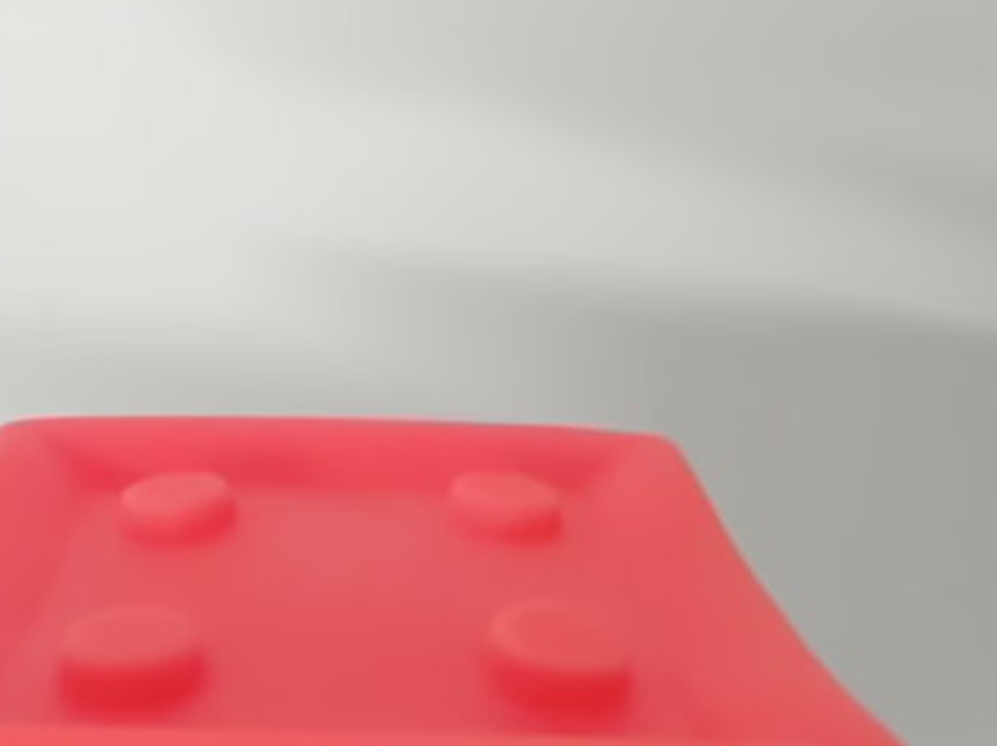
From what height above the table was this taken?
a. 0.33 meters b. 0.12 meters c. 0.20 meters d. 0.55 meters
c
